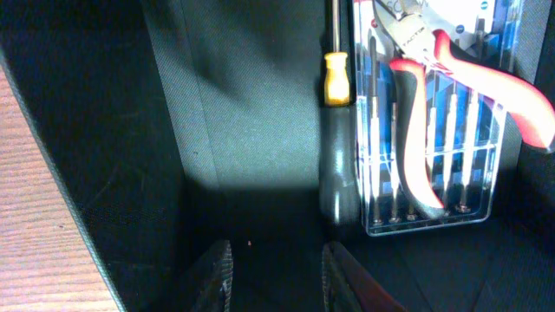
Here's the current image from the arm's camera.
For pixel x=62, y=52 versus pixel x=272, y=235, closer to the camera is pixel x=62, y=52.
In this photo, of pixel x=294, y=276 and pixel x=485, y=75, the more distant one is pixel x=294, y=276.
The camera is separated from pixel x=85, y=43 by 9.0 cm.
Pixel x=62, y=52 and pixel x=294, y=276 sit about 14.1 cm from each other.
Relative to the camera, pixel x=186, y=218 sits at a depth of 15.6 cm.
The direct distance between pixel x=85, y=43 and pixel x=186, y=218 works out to 9.8 cm.
